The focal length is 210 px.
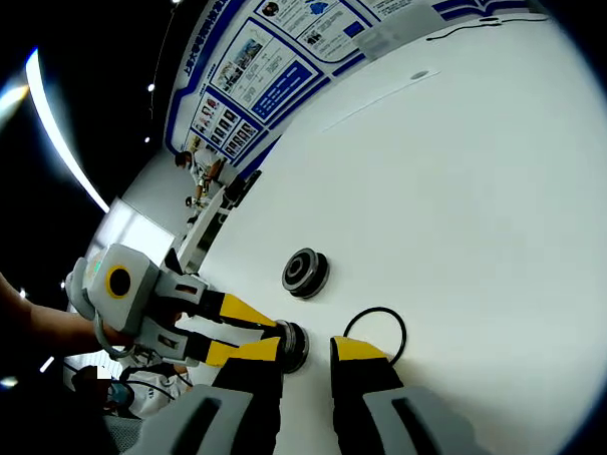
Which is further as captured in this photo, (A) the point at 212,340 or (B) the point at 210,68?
(B) the point at 210,68

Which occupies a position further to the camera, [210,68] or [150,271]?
[210,68]

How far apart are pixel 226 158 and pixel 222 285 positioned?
12.130ft

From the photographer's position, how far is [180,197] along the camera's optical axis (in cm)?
386.1

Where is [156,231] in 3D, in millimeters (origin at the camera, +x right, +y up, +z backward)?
(-2949, -29, -3515)

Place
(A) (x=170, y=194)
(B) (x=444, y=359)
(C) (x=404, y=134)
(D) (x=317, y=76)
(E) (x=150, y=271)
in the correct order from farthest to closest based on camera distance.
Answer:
(A) (x=170, y=194)
(D) (x=317, y=76)
(C) (x=404, y=134)
(E) (x=150, y=271)
(B) (x=444, y=359)

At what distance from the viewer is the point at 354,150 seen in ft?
0.909

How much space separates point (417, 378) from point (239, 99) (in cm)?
301.0

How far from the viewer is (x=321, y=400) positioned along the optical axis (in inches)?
4.01

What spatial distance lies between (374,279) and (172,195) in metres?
4.640

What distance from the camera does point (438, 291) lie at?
0.096m

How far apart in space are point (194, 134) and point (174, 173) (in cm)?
117.7

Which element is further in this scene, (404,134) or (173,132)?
(173,132)

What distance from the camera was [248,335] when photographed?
206 mm

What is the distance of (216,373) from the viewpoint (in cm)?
20.6

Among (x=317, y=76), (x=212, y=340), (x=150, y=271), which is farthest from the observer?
(x=317, y=76)

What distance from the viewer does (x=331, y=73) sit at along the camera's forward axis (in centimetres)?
175.1

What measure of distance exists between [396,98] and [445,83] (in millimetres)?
97

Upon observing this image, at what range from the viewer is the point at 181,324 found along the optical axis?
0.457 metres

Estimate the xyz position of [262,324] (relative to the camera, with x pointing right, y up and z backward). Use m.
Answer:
(-0.031, -0.072, -0.144)

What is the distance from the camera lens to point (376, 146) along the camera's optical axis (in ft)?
0.783

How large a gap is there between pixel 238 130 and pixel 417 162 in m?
3.237

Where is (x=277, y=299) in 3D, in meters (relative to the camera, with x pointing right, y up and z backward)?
(-0.027, -0.073, -0.207)
